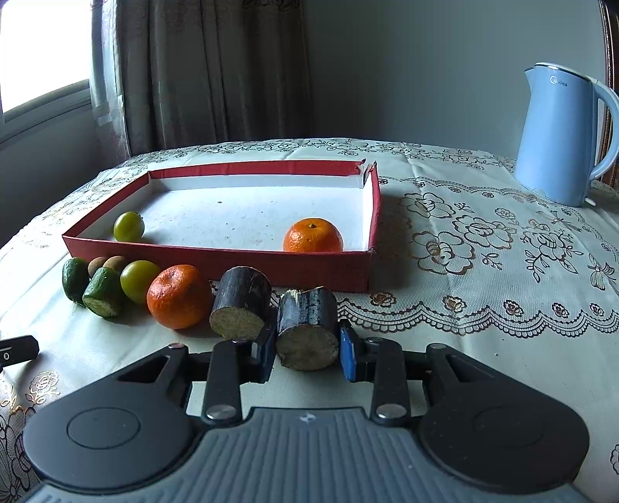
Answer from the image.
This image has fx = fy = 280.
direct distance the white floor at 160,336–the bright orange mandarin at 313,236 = 0.125 m
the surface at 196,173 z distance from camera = 0.364 m
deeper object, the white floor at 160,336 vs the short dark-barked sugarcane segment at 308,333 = The white floor
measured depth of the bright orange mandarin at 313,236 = 0.197 m
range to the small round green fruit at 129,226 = 0.248 m
